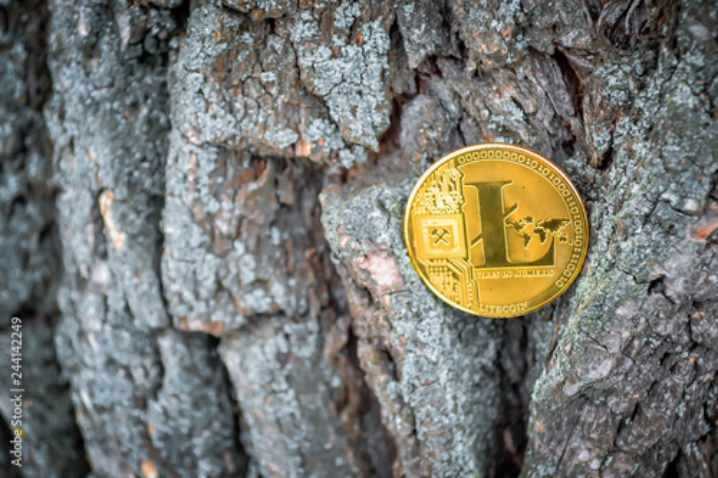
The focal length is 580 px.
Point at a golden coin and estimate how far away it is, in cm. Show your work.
Pixel: (496, 230)
Edges: (407, 205), (585, 254)
Apparent size = sqrt((585 - 407)**2 + (254 - 205)**2) = 185 px
True size ~ 4.0 cm
Distance = focal length * true size / apparent size = 580 * 4.0 / 185 = 12.5 cm
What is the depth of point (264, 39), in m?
0.132
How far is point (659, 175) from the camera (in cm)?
11.0
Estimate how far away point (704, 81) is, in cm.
10.7
